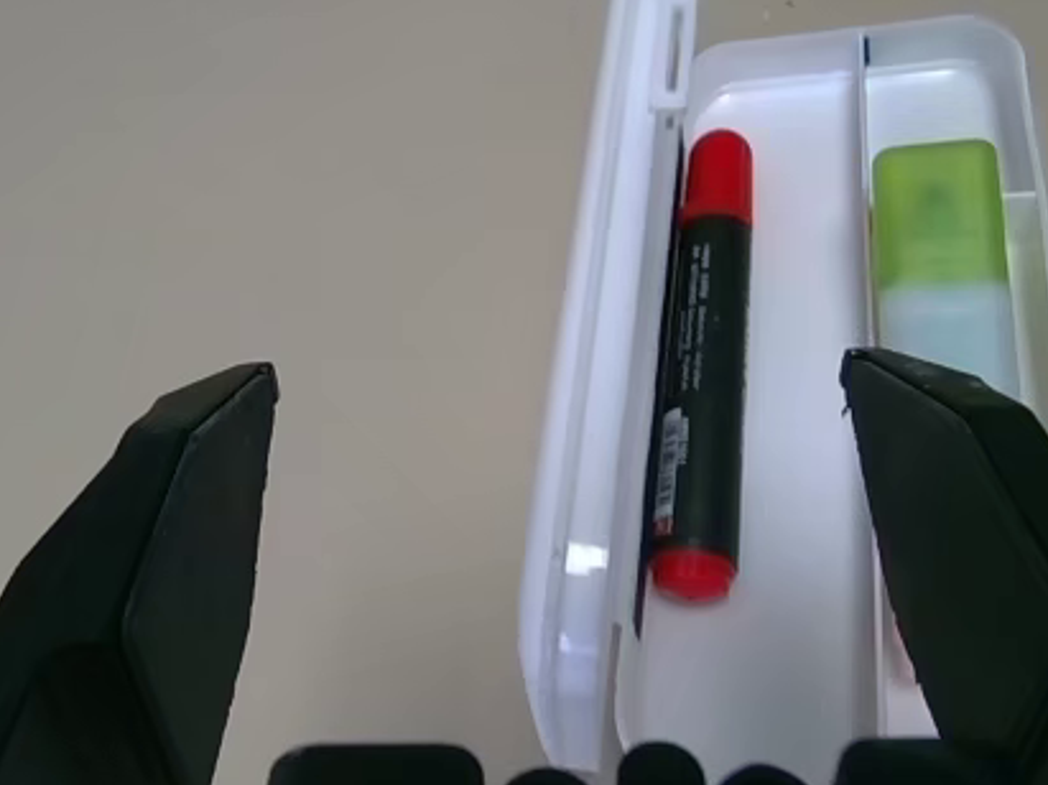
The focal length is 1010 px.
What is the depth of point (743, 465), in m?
0.22
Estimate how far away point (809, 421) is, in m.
0.22
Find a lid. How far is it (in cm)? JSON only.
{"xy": [595, 429], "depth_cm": 13.6}
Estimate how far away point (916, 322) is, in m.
0.21
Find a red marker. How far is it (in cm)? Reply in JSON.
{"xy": [702, 409], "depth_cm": 21.8}
